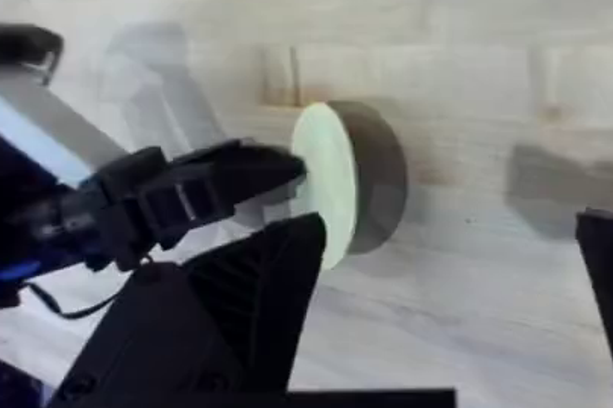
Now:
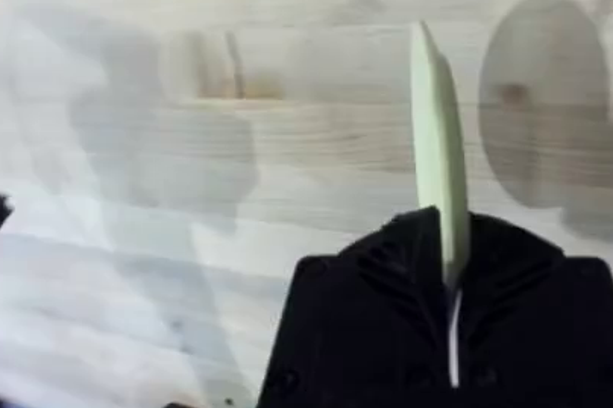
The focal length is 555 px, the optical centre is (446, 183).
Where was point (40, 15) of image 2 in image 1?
[130, 25]
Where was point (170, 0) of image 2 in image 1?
[245, 17]
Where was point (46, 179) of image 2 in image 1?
hidden
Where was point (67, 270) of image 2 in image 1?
hidden
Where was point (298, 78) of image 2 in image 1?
[350, 91]
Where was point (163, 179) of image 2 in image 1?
hidden
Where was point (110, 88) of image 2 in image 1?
[181, 93]
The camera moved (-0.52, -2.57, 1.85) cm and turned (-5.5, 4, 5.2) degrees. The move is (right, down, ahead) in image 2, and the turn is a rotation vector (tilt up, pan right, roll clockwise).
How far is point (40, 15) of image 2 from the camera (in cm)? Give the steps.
In image 1: (130, 25)
Lens distortion: small
Corrected for the turn = (130, 25) rotated by (5.5, -4, -5.2) degrees = (49, -9)
Parallax in y = -9 − 15 = -24 px
Pixels from centre = -9 − 183 = -192 px
Depth = (focal length × move down − pixels from centre × move ahead) / parallax = (555 × (-2.57) − (-192) × 1.85) / (-24) = (-1426.35 − (-355.2)) / (-24) = -1071.15 / (-24) = 44.6 cm
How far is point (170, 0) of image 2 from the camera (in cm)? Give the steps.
In image 1: (245, 17)
Lens distortion: small
Corrected for the turn = (245, 17) rotated by (5.5, -4, -5.2) degrees = (175, -27)
Parallax in y = -27 − 0 = -27 px
Pixels from centre = -27 − 183 = -210 px
Depth = (focal length × move down − pixels from centre × move ahead) / parallax = (555 × (-2.57) − (-210) × 1.85) / (-27) = (-1426.35 − (-388.5)) / (-27) = -1037.85 / (-27) = 38.4 cm
